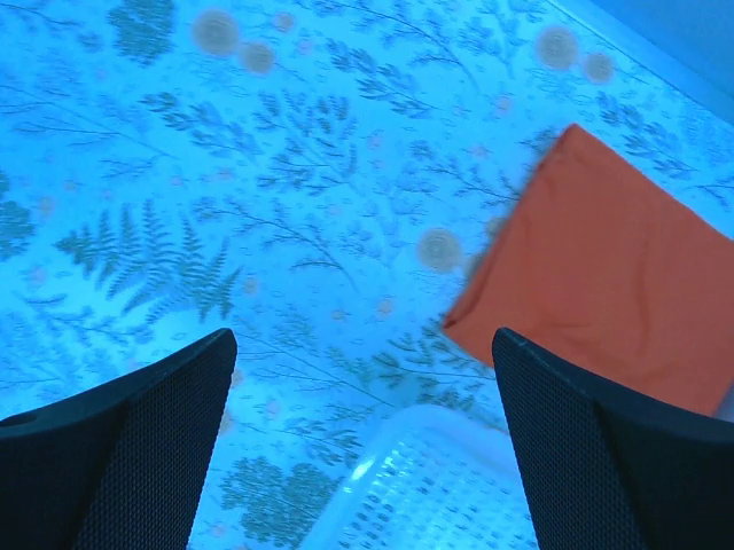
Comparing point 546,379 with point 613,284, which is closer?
point 546,379

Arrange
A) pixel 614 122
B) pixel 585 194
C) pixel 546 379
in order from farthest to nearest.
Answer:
pixel 614 122, pixel 585 194, pixel 546 379

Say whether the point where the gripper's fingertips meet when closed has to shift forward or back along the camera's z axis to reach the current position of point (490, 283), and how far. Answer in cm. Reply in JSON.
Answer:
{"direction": "forward", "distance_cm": 21.3}

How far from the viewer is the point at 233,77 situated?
0.38 m

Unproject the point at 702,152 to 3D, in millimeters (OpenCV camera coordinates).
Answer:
(297, -113, 394)

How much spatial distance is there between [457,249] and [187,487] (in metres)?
0.31

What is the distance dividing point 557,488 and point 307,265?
1.008 feet

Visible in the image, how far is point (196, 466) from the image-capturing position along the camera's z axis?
11.5 centimetres

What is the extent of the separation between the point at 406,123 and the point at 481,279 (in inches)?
5.77

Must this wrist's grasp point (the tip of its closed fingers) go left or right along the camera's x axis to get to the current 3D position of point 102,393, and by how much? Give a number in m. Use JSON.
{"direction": "left", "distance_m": 0.052}

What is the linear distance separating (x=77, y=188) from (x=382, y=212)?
25.8cm

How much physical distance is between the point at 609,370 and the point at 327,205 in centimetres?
27.4

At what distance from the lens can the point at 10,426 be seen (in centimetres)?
7.0

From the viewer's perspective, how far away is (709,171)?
395 millimetres

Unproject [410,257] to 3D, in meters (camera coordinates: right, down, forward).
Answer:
(0.037, -0.020, 0.388)

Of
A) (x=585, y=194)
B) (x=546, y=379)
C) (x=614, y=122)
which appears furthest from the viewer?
(x=614, y=122)

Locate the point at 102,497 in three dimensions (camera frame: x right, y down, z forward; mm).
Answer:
(-45, 37, 75)

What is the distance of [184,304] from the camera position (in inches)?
15.04

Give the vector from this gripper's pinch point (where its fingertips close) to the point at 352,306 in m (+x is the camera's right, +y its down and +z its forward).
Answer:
(-0.011, 0.004, 0.238)

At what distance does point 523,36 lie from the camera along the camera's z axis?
1.263 feet

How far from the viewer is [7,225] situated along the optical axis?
37.4 cm

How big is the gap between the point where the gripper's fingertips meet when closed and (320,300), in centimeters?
24.0

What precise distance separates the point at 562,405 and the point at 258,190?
331 millimetres

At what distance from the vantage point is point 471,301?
0.36m

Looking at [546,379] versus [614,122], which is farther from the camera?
[614,122]

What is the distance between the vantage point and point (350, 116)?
382mm

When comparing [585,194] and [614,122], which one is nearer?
[585,194]
